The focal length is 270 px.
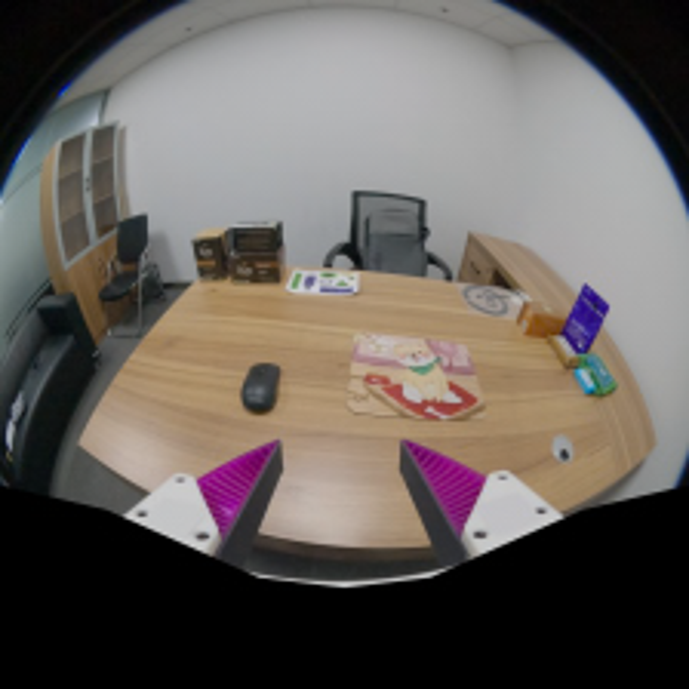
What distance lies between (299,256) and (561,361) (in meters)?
1.791

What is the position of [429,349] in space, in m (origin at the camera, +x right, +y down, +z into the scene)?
(0.181, 0.013, 0.560)

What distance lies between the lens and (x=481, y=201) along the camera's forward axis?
1.513m

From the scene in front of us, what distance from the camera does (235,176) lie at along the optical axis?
5.009 feet

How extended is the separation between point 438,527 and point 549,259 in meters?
1.733

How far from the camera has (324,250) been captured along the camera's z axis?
1876 millimetres

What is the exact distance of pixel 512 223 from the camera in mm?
1558

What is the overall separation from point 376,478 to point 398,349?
0.924 ft

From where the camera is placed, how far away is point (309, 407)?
1.432 ft

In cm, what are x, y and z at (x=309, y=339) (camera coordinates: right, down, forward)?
(-7.5, -0.7, 56.5)

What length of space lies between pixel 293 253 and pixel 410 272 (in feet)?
3.260

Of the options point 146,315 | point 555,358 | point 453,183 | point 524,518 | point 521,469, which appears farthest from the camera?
point 146,315

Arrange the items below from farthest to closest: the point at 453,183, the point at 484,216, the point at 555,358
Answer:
the point at 484,216
the point at 453,183
the point at 555,358

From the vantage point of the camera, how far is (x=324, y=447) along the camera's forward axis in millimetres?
381

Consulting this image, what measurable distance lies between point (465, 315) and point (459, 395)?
0.297m

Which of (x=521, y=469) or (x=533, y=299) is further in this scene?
(x=533, y=299)

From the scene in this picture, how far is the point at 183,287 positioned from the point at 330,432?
232.5 centimetres

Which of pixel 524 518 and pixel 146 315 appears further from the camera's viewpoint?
pixel 146 315

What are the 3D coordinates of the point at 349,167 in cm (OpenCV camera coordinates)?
(2.8, -114.6, 148.6)

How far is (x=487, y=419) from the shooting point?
1.400 feet

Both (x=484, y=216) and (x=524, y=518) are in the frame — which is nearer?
(x=524, y=518)

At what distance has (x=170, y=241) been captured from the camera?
1827mm

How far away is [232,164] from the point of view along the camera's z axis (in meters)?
1.463
